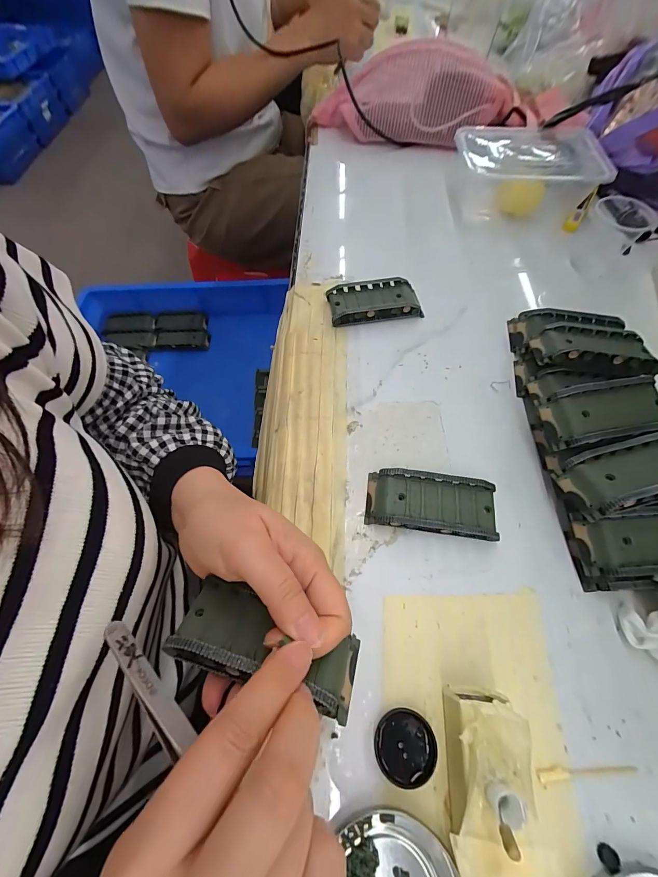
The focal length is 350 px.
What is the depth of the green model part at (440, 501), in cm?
26.7
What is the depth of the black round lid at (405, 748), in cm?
20.6
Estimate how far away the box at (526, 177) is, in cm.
43.9
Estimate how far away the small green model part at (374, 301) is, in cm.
36.4
